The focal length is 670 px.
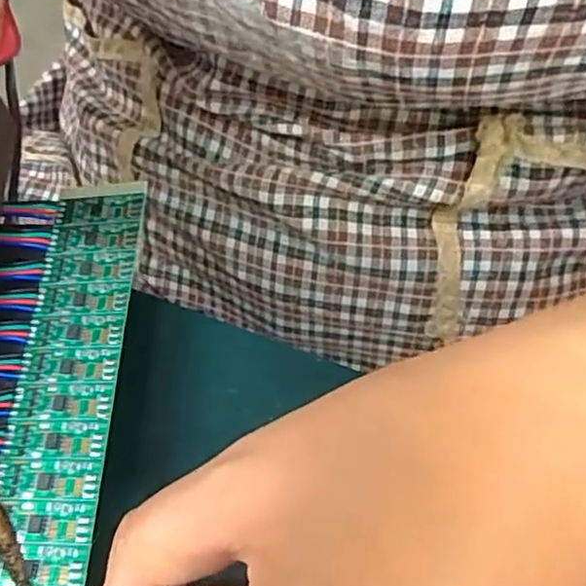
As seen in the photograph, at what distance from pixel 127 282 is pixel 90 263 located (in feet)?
0.054

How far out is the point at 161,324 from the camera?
0.225 meters

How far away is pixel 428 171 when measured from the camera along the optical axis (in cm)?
25.6

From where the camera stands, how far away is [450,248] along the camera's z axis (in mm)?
265

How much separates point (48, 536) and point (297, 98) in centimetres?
17.1

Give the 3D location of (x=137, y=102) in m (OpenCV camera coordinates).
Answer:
(-0.070, -0.085, 0.301)

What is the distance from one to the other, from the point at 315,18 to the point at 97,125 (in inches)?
6.17

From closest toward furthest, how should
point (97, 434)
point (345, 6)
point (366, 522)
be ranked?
point (366, 522)
point (345, 6)
point (97, 434)

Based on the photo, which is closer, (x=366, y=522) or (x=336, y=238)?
(x=366, y=522)

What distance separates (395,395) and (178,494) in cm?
5.3

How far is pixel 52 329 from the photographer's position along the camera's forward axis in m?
0.206

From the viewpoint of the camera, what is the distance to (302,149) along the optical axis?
26.1 cm

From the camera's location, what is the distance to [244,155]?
277mm

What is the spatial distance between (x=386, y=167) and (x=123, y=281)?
0.362 feet

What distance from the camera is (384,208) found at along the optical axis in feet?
0.882

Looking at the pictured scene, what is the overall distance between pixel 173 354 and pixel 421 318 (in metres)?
0.111

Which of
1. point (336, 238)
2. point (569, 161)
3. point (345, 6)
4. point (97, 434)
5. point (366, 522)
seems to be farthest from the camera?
point (336, 238)

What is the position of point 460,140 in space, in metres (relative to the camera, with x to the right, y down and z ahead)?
(0.057, -0.052, 0.243)

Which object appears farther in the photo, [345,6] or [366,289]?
[366,289]

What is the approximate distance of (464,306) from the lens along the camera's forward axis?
0.275 m

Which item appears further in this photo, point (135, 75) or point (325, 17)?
point (135, 75)

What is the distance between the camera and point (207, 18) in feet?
0.661

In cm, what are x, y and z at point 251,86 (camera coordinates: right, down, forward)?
(-1.6, -7.5, 25.0)
